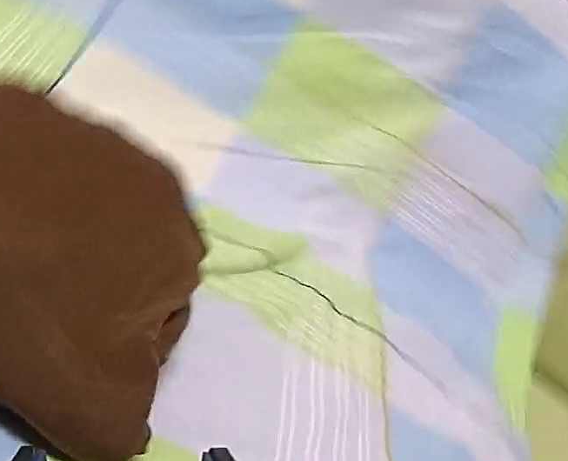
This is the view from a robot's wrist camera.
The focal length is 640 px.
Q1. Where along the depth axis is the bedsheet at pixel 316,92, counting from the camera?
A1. 66.4 centimetres

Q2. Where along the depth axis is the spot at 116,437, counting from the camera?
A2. 24.2 centimetres

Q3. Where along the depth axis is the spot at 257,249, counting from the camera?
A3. 51.7 centimetres

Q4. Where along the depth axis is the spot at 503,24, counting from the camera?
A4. 68.7 centimetres

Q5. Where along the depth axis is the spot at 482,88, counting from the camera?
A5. 68.7 centimetres

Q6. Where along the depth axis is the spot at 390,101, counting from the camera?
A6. 67.5 centimetres

